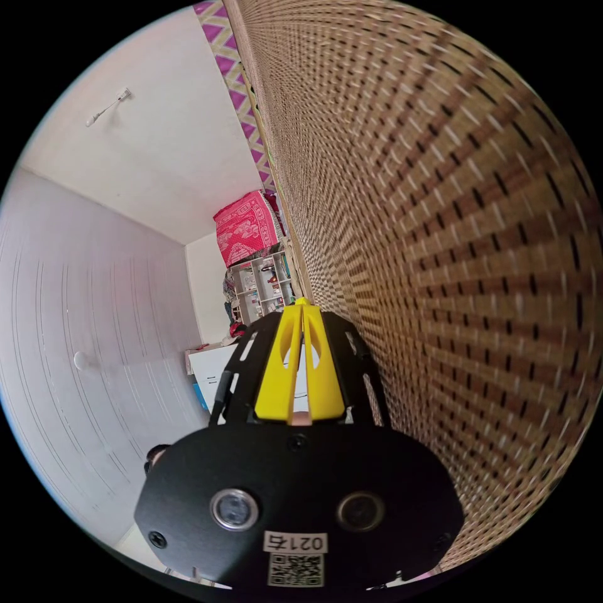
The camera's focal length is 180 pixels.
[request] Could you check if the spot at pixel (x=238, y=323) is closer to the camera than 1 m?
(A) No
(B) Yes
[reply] A
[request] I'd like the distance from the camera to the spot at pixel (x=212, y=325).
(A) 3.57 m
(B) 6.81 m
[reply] A
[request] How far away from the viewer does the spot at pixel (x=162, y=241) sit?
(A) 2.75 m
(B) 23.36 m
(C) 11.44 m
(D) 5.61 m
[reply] A
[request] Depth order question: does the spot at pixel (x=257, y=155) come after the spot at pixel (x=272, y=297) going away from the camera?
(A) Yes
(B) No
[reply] B
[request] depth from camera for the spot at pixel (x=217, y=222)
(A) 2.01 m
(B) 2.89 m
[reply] B
